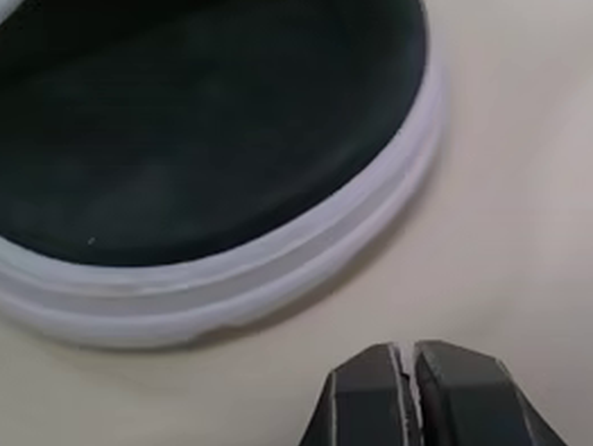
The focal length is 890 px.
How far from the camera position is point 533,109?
0.150 m

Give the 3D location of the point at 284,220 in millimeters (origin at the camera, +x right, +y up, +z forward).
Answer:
(-1, 0, 113)

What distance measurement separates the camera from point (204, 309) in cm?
11.3

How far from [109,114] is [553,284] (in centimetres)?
6.6

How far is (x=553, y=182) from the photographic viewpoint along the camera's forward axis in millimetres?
138

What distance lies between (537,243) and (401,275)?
0.021 m

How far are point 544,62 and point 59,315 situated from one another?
0.096 metres

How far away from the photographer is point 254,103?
4.94 inches

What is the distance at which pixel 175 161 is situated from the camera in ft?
0.391

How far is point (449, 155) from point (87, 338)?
2.55 inches

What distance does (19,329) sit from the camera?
0.401 ft

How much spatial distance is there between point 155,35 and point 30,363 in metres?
0.052

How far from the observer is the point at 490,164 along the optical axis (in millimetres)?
142

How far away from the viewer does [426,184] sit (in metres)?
0.139

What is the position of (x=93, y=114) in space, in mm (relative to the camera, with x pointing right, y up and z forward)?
(-28, 15, 125)

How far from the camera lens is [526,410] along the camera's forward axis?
2.89 inches

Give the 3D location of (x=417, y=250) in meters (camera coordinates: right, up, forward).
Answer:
(0.018, -0.004, 0.129)

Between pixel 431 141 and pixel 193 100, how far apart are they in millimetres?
35
